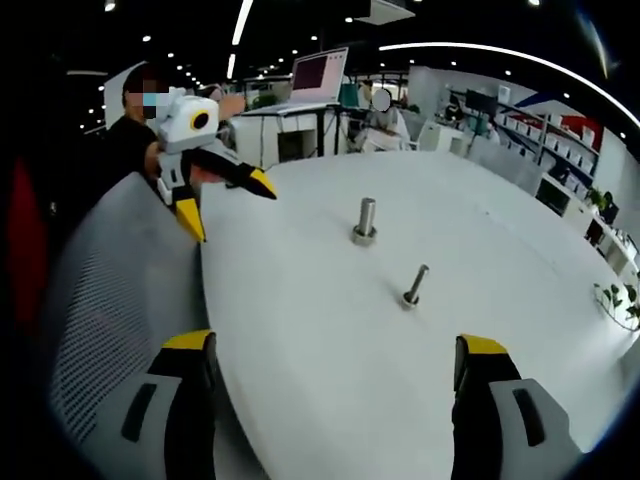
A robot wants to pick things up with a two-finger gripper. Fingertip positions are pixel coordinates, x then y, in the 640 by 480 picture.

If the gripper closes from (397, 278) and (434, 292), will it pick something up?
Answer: Yes

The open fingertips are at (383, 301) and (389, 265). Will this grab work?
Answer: No

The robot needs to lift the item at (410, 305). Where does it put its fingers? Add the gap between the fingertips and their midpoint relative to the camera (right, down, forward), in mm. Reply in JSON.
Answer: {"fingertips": [[412, 272], [421, 306]], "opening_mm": 45, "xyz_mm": [91, 44, 200]}

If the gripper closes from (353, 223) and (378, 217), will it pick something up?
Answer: Yes

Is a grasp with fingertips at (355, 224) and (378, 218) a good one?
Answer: Yes

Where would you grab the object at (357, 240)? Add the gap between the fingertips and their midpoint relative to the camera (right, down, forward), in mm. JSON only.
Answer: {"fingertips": [[353, 222], [378, 219]], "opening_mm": 38, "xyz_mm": [53, -33, 287]}

